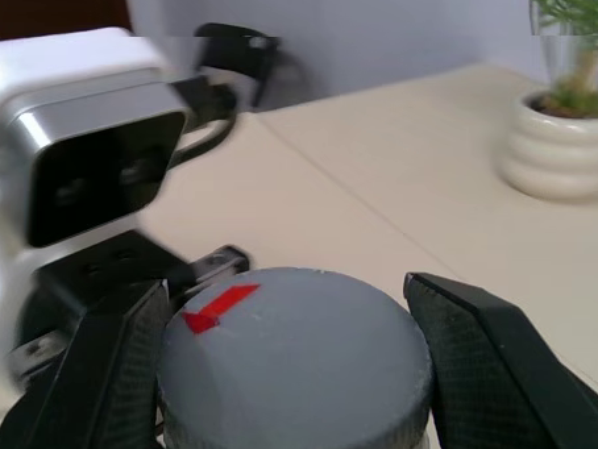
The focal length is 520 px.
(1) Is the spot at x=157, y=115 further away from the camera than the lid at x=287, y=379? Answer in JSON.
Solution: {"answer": true}
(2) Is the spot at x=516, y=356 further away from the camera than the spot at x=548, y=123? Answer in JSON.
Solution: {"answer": false}
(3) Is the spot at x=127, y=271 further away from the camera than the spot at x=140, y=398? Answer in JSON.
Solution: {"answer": true}
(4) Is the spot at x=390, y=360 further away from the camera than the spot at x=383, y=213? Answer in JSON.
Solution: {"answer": false}
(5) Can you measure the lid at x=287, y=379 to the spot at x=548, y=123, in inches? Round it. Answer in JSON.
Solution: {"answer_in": 16}
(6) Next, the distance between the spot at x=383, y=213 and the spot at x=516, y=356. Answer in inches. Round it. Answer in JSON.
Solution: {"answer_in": 15}
